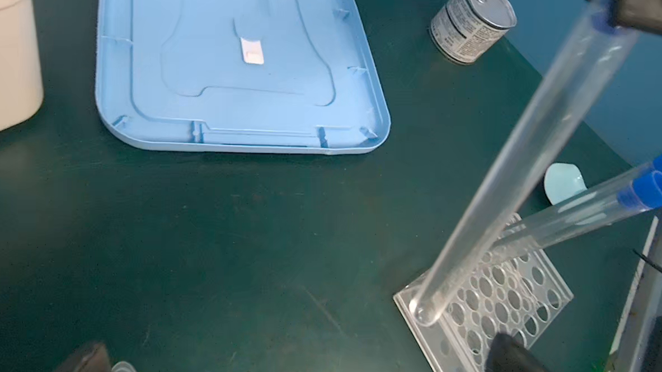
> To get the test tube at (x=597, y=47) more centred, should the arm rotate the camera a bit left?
no
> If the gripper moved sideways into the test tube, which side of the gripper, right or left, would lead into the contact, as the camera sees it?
right
